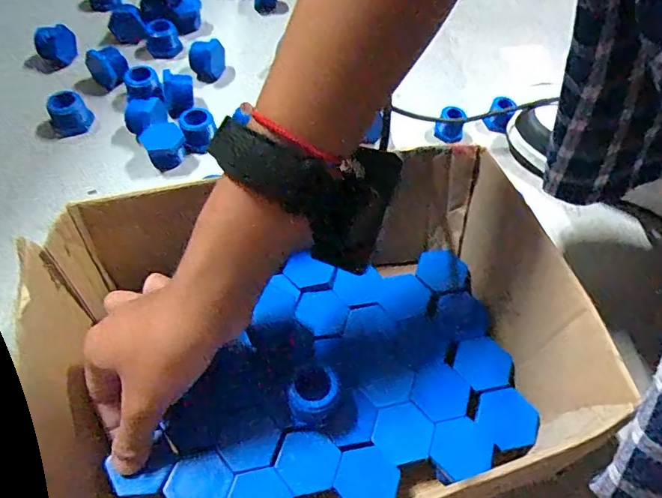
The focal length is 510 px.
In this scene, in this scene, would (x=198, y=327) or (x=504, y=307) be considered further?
(x=504, y=307)

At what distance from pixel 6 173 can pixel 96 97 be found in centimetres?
11.9

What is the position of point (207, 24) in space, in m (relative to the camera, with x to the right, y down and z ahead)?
(-0.143, -0.260, 0.590)

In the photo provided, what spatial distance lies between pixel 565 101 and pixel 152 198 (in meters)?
0.264

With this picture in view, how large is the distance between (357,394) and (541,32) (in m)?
0.507

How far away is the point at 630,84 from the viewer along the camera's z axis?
11.66 inches

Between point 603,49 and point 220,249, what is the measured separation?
0.726ft

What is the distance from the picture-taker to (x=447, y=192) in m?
0.373

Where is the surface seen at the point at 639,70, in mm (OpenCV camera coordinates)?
(175, -101, 288)

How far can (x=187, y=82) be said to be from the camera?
50.1cm

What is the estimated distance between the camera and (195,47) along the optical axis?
52.1 centimetres

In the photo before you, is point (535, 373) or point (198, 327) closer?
point (198, 327)

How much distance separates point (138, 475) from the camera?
11.30 inches

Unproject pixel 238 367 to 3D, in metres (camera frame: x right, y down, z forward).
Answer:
(-0.058, 0.074, 0.318)

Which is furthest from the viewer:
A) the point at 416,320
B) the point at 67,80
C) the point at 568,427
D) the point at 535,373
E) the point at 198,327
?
the point at 67,80

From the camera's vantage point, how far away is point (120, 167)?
0.470 m

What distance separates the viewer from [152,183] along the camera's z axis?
46.0 cm

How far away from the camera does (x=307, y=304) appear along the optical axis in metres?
0.357

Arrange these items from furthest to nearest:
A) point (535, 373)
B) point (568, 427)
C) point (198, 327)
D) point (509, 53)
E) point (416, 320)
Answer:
point (509, 53) → point (416, 320) → point (535, 373) → point (568, 427) → point (198, 327)

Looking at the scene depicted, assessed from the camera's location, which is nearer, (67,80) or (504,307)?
(504,307)

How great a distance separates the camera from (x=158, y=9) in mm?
556

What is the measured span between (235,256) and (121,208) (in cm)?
12.3

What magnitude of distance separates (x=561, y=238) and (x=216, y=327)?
0.335 metres
